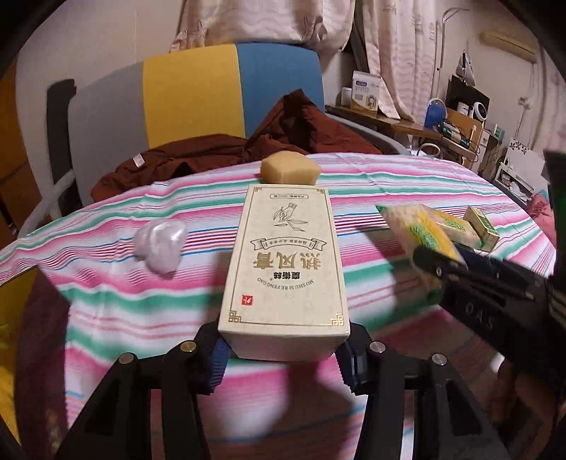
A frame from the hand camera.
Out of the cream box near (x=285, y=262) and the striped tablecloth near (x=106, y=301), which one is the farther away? The striped tablecloth
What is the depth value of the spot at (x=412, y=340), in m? Approx. 0.124 m
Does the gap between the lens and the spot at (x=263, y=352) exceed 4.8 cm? Yes
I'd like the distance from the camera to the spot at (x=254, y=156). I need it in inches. Approx. 20.0 in
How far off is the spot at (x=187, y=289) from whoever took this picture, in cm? Approx. 15.3 cm
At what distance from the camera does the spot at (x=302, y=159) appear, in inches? Approx. 10.7 in
